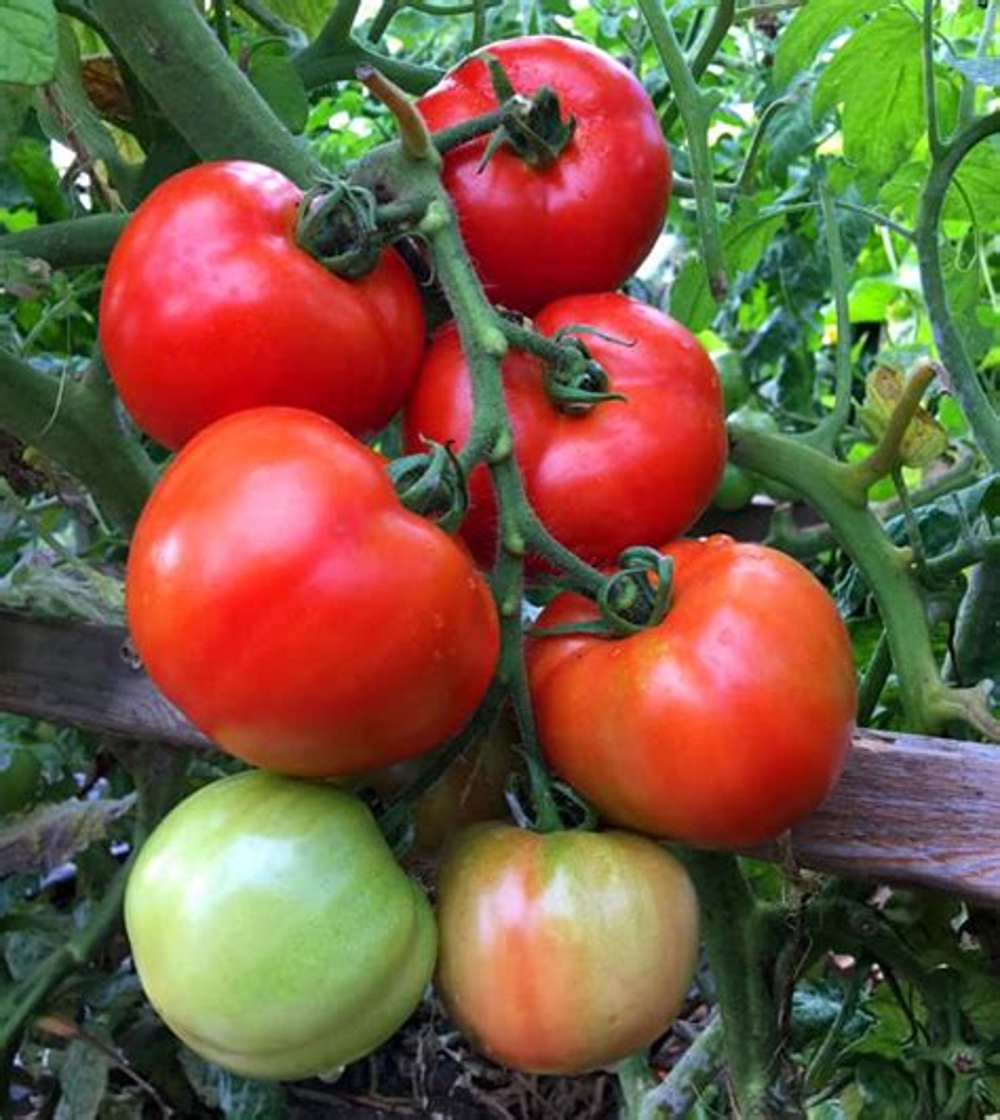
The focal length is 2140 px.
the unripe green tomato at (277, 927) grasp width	0.068 m
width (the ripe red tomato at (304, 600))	0.082 m
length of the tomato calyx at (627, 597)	0.036 m
